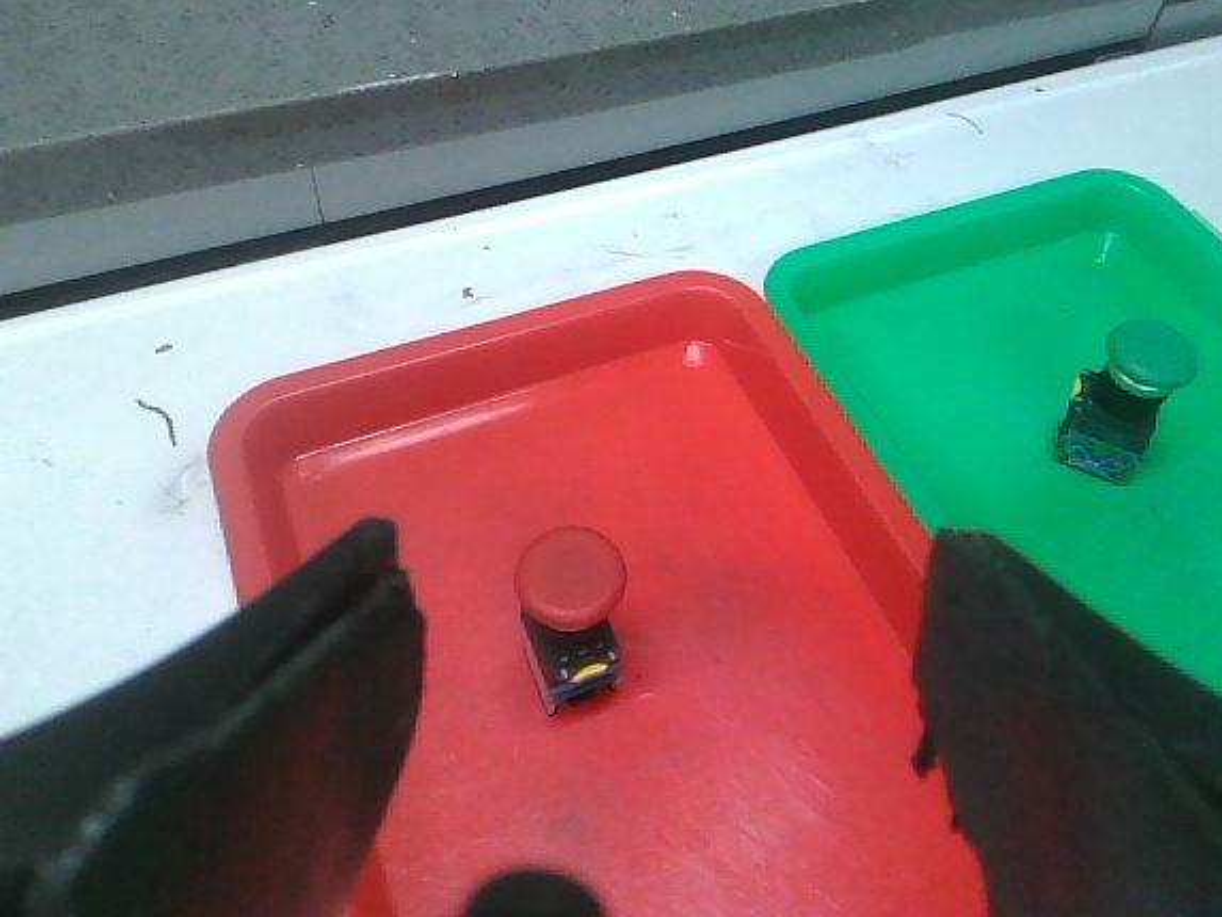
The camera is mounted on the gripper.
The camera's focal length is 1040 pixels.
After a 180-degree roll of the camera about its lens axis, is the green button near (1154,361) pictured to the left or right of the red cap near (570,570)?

Left.

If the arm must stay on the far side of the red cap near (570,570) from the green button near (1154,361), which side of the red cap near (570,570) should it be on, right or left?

Left.

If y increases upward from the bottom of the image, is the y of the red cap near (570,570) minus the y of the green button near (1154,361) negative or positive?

Negative.

